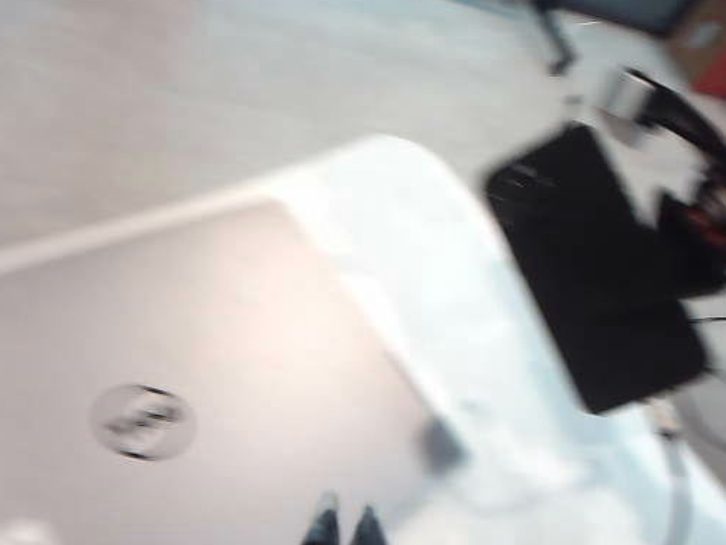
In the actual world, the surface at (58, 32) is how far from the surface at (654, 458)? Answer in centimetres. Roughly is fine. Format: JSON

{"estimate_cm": 151}

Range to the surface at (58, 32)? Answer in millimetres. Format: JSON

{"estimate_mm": 1509}

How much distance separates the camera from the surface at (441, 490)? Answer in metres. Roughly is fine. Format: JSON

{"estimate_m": 0.41}

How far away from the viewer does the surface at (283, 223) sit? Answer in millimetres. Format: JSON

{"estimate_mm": 477}

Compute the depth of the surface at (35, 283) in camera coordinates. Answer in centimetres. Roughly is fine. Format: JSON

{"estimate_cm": 38}

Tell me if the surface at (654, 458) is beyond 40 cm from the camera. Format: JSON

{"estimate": true}

